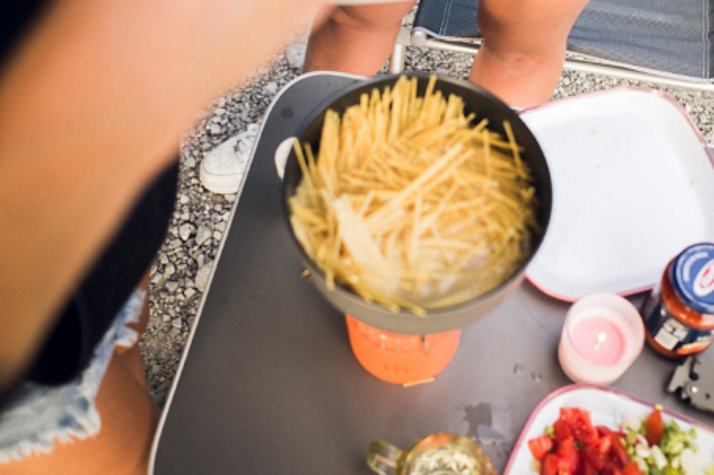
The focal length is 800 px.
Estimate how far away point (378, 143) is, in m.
0.61
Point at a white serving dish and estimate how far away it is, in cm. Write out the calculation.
Location: (623, 192)
Edge pixels: (599, 291), (648, 90)
Apparent size = √((648 − 599)² + (291 − 90)²) = 207 px
Actual size ≈ 21.8 cm
Depth = focal length × actual size / apparent size = 800 × 21.8 / 207 = 84.3 cm
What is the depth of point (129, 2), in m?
0.37
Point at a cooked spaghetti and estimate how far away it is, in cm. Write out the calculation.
Location: (412, 200)
Edge pixels: (299, 165), (535, 231)
Apparent size = √((535 − 299)² + (231 − 165)²) = 245 px
Actual size ≈ 18.2 cm
Depth = focal length × actual size / apparent size = 800 × 18.2 / 245 = 59.4 cm
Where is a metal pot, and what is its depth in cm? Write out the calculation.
Location: (449, 313)
Edge pixels: (379, 326), (471, 84)
Apparent size = √((471 − 379)² + (326 − 84)²) = 259 px
Actual size ≈ 17.4 cm
Depth = focal length × actual size / apparent size = 800 × 17.4 / 259 = 53.7 cm
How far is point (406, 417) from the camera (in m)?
0.71
